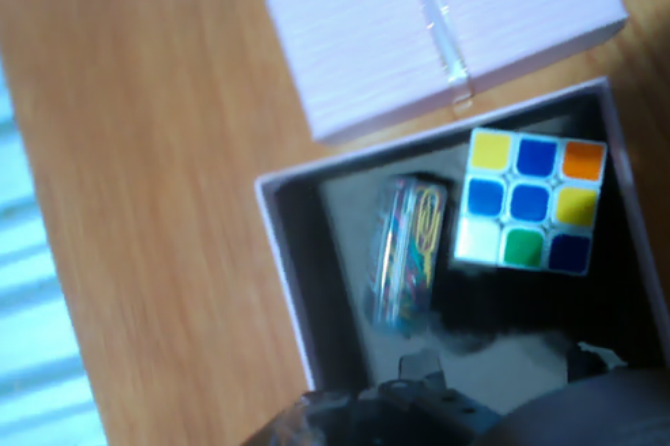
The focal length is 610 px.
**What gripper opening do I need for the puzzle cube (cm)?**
About 5.4 cm

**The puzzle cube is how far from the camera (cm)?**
About 25.2 cm

